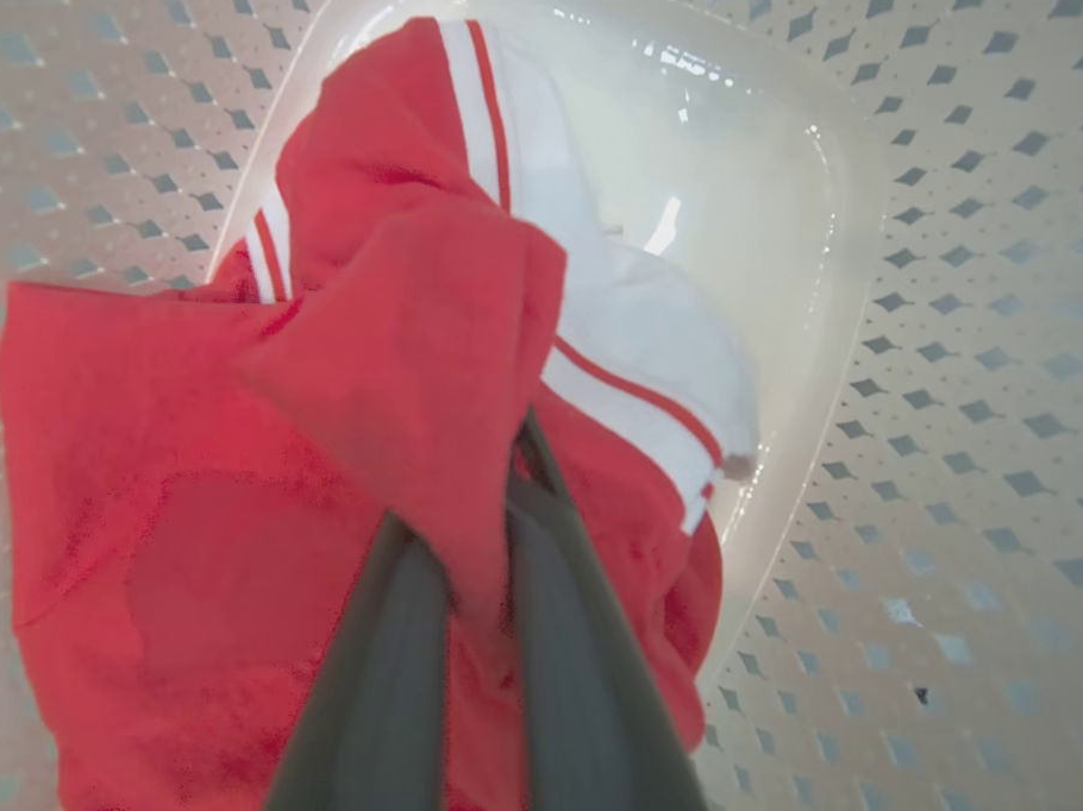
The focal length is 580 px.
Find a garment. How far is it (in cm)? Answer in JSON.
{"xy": [171, 551], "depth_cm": 15.5}
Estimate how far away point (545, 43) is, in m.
0.166
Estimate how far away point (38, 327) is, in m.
0.139
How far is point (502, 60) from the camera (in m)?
0.156
